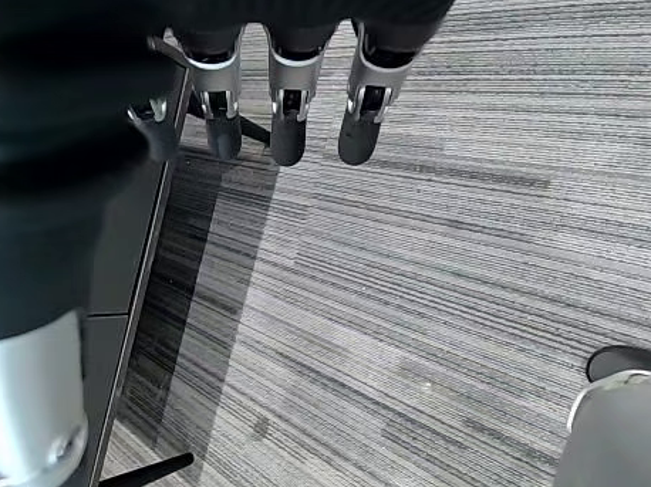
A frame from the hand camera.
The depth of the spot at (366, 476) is 648 millimeters.
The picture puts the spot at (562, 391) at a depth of 550 millimeters.
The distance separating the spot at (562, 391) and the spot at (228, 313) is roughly 511 millimeters.
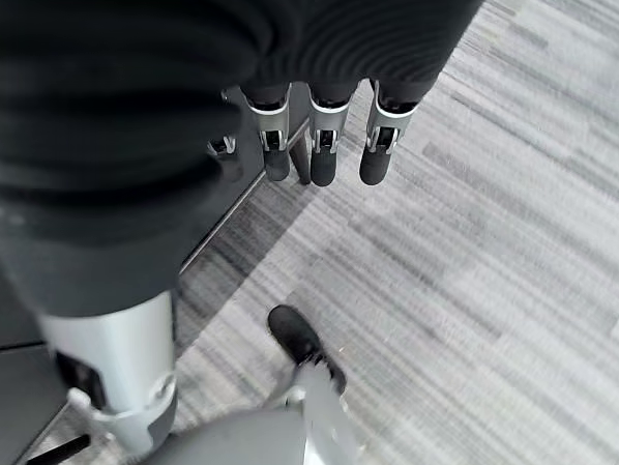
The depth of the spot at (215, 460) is 125 millimeters.
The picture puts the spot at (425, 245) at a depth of 589 millimeters.
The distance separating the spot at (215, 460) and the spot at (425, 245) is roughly 529 millimeters.
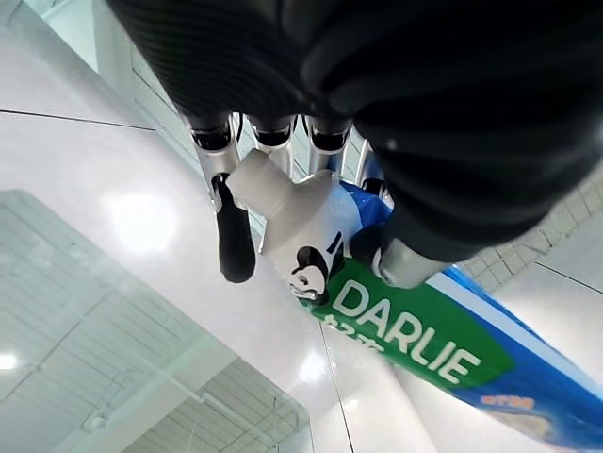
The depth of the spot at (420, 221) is 68 millimeters.
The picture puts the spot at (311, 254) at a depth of 97 millimeters.
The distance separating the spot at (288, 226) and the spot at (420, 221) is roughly 42 millimeters.
